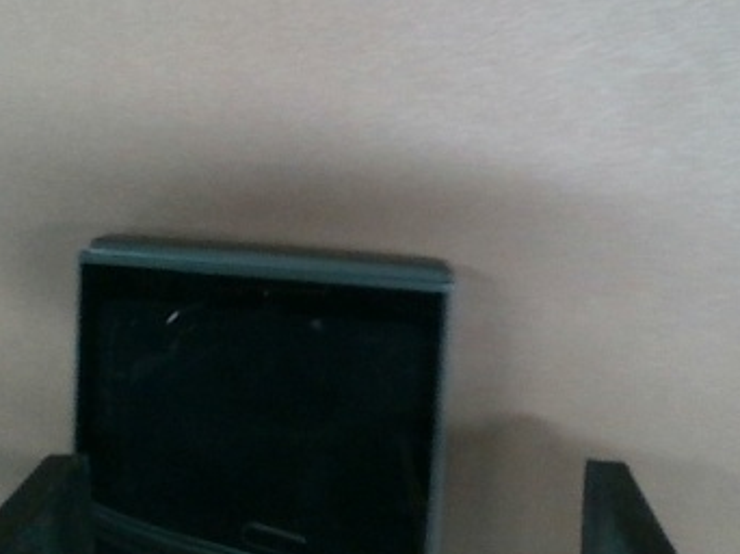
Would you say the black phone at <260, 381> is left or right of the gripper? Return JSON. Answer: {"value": "left"}
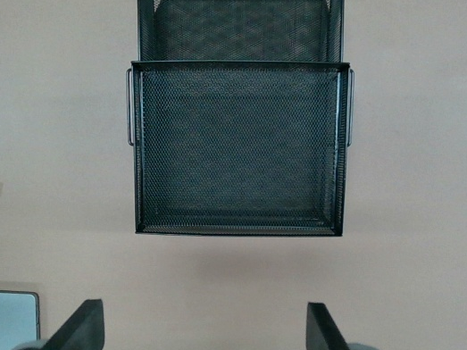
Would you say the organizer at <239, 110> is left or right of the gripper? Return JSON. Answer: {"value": "right"}
